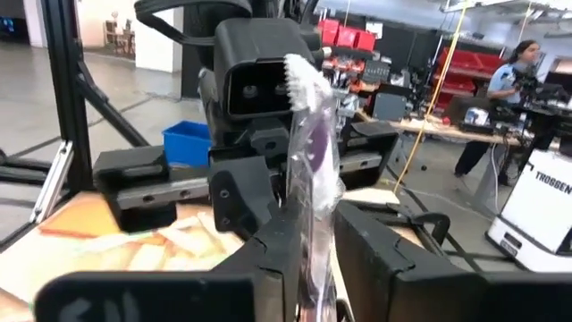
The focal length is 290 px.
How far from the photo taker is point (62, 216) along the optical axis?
0.510 meters

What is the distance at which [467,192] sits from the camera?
309.2 cm

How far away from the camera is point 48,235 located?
466 mm

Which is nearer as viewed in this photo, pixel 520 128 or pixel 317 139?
pixel 317 139

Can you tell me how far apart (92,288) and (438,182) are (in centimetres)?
364.5

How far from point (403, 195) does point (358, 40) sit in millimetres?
1538

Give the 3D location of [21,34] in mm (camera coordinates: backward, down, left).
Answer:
(-4788, -2140, 4448)

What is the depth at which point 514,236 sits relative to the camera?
6.785 feet

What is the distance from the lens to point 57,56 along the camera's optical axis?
19.27 inches

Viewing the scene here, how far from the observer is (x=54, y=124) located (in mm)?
2904

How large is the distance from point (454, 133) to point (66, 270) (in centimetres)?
239.1

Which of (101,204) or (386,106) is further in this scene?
(386,106)

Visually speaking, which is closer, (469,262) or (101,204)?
(101,204)

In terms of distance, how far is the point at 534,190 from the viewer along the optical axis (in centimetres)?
201.0

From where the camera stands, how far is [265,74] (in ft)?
0.502

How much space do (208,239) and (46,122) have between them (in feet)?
11.001

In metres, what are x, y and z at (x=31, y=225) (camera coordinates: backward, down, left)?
(-0.482, 0.106, 0.431)
